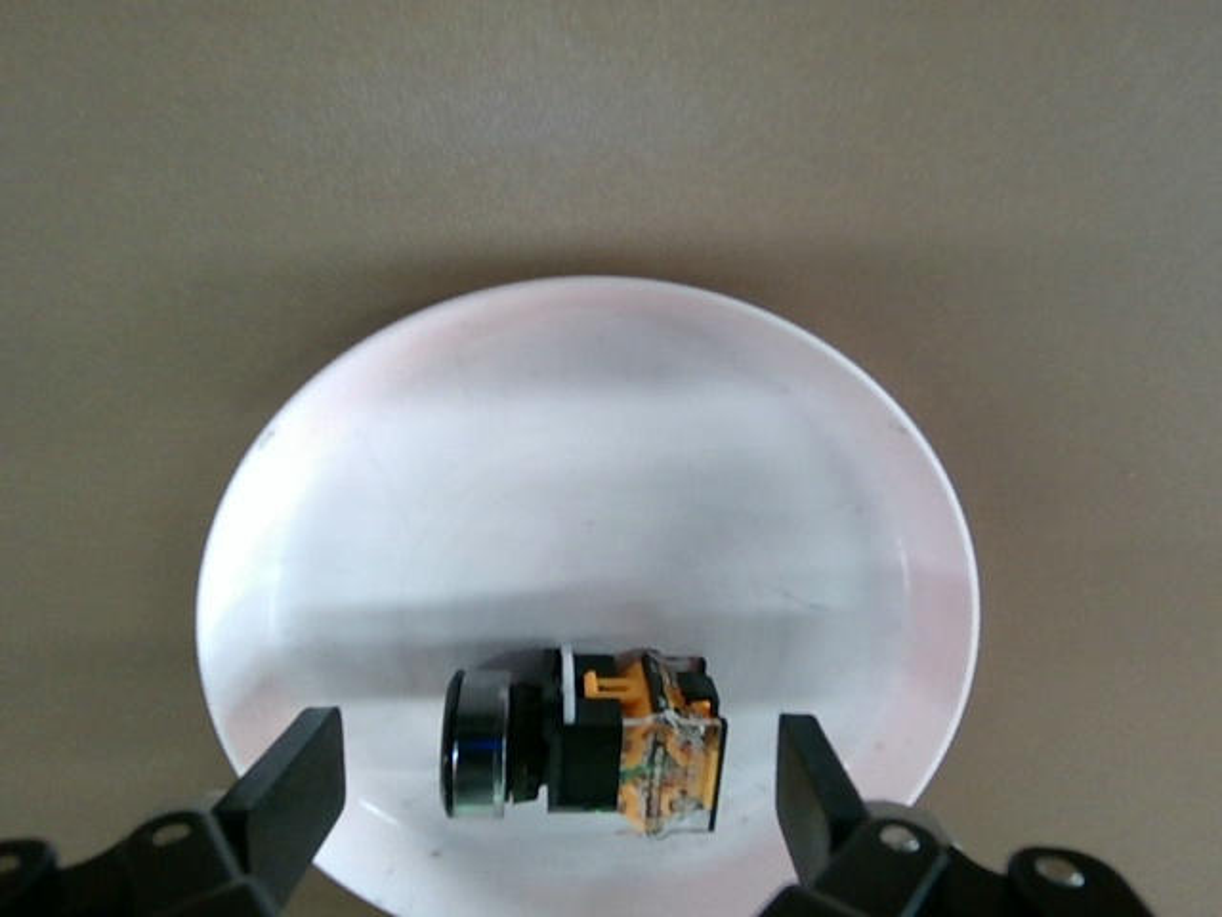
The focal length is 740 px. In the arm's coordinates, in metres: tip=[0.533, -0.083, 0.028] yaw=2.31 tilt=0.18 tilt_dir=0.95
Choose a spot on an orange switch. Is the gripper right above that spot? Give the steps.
Orange switch: pixel (583, 761)
Where the gripper would land: (567, 715)
Gap right in the image ≈ 0.003 m
Gap up in the image ≈ -0.010 m
Image right, in the arm's axes = (cos(yaw), sin(yaw)) = (cos(2.31), sin(2.31)) = (-0.674, 0.739)
Image up, in the arm's axes = (-sin(yaw), cos(yaw)) = (-0.739, -0.674)
Move = gap right · image right + gap up · image up = 0.003 · (-0.674, 0.739) + (-0.010) · (-0.739, -0.674) = (0.005, 0.009) m
New position = tip + move = (0.533, -0.083) + (0.005, 0.009) = (0.538, -0.074) m
Distance to move = √(0.005² + 0.009²) = 0.010 m
Lined up (within 0.02 m)? 0.010 < 0.02, so yes
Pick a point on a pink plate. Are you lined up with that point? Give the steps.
Pink plate: pixel (575, 438)
Where the gripper would land: (567, 715)
Gap right in the image ≈ 0.004 m
Gap up in the image ≈ 0.060 m
Image right, in the arm's axes = (cos(yaw), sin(yaw)) = (cos(2.31), sin(2.31)) = (-0.674, 0.739)
Image up, in the arm's axes = (-sin(yaw), cos(yaw)) = (-0.739, -0.674)
Move = gap right · image right + gap up · image up = 0.004 · (-0.674, 0.739) + 0.060 · (-0.739, -0.674) = (-0.047, -0.037) m
New position = tip + move = (0.533, -0.083) + (-0.047, -0.037) = (0.486, -0.120) m
Distance to move = √((-0.047)² + (-0.037)²) = 0.060 m
Lined up (within 0.02 m)? 0.060 ≥ 0.02, so no
